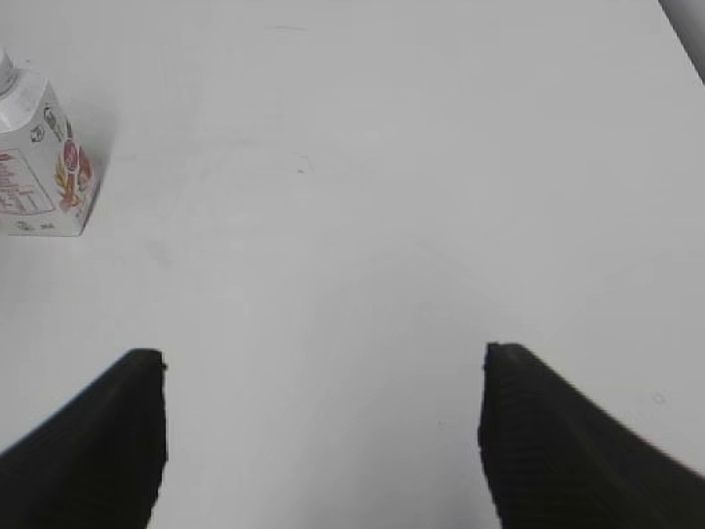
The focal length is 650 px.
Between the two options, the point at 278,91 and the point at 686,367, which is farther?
the point at 278,91

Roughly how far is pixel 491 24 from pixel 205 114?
26.3cm

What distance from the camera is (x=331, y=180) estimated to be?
47.3 cm

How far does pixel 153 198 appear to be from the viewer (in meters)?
0.47

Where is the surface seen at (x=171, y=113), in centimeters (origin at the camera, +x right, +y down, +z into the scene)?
(-14.4, -12.1, 51.9)

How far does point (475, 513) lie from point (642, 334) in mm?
150

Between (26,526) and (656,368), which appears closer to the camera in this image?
(26,526)

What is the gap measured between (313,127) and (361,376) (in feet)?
0.70

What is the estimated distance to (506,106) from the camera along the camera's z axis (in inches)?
20.32

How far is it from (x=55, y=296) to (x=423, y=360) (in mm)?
236

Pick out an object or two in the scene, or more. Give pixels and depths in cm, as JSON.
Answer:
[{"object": "bottle", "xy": [32, 161], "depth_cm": 39.0}]

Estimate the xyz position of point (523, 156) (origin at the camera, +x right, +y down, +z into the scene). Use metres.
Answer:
(0.125, -0.079, 0.484)

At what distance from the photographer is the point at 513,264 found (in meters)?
0.43

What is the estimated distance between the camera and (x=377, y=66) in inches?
21.60

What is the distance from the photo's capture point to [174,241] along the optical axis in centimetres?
44.1

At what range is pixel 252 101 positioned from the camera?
0.53m

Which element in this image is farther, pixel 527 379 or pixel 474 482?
pixel 474 482

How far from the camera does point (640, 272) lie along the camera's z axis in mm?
421
